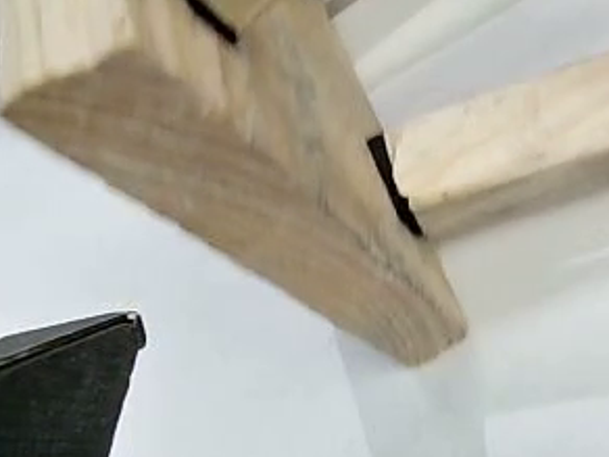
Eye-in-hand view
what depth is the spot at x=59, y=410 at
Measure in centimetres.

about 8.3 cm

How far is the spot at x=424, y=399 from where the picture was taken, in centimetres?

about 17.8 cm

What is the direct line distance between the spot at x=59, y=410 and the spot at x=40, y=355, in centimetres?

about 0.8 cm

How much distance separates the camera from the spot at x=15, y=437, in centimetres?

about 7.4 cm

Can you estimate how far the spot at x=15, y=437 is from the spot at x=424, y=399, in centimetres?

about 12.6 cm

